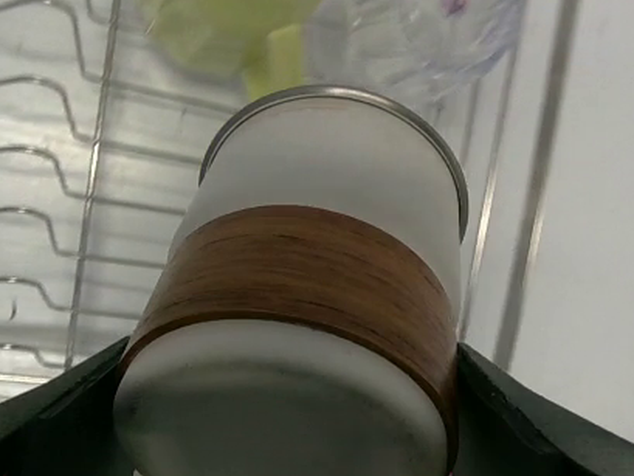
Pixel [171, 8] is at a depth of 26.3cm.
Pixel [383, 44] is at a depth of 28.9cm.
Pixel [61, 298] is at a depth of 34.1cm.
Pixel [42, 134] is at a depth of 33.3cm.
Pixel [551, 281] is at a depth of 43.7cm.
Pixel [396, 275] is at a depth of 11.4cm.
